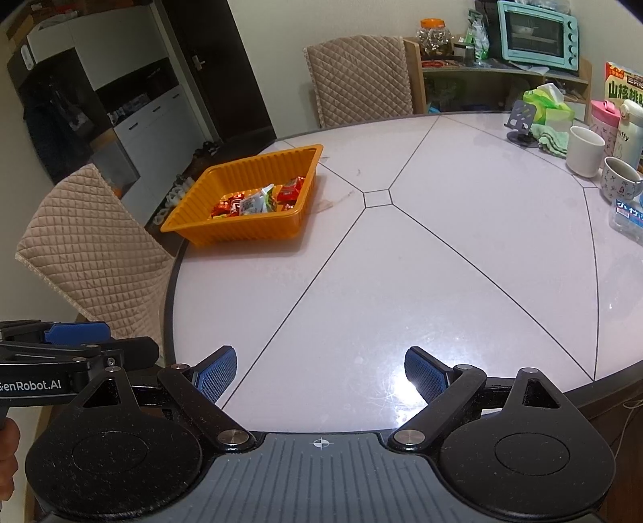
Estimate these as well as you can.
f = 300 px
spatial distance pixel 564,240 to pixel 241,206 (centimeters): 54.6
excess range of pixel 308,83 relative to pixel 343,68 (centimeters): 25.9
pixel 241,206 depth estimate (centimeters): 52.3
